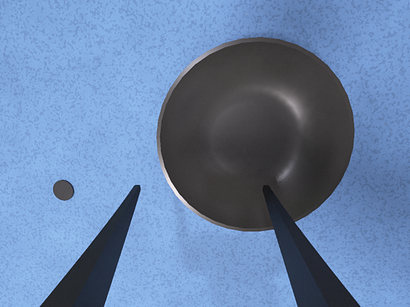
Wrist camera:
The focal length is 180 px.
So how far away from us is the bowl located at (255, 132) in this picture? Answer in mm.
about 169mm

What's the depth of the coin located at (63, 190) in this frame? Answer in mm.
about 195mm

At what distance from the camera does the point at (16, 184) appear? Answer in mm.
about 200mm

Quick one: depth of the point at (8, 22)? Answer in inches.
about 6.9in

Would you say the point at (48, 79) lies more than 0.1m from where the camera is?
yes

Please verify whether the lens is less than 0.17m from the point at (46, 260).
no

